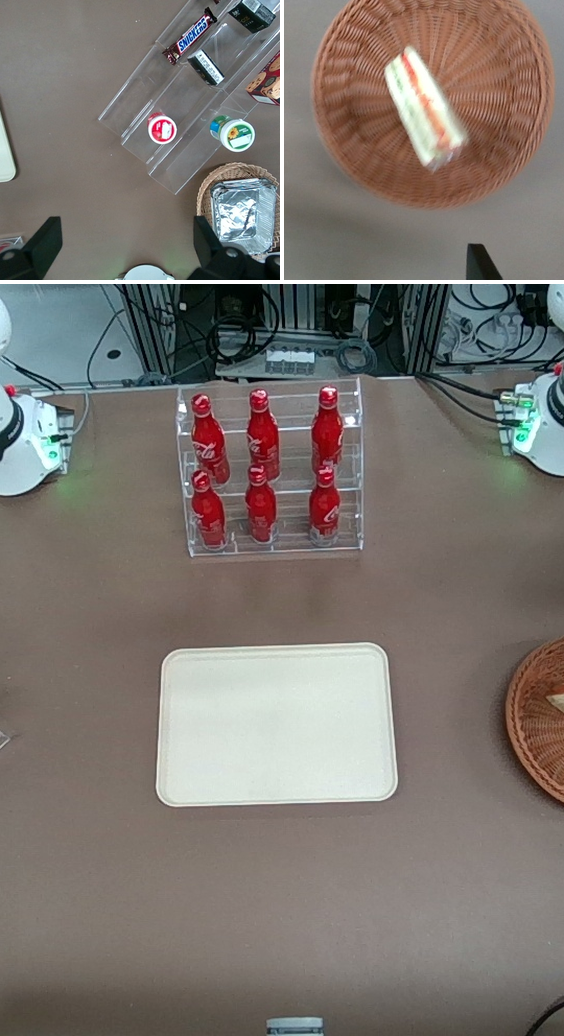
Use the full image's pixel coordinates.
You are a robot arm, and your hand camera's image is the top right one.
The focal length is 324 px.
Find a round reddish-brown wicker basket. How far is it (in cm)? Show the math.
Pixel: (497, 49)
Edge pixels: (312, 88), (553, 88)
Span in pixels = 553 - 312 = 241 px
Actual span ≈ 28.9 cm
Distance from the camera = focal length * actual span / span in pixels = 324 * 28.9 / 241 = 38.9 cm
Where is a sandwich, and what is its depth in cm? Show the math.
Pixel: (423, 111)
Edge pixels: (401, 120), (443, 95)
Span in pixels = sqrt((443 - 401)^2 + (120 - 95)^2) = 49 px
Actual span ≈ 5.4 cm
Distance from the camera = focal length * actual span / span in pixels = 324 * 5.4 / 49 = 35.7 cm
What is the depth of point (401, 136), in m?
0.452
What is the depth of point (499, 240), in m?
0.498
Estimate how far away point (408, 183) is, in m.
0.450
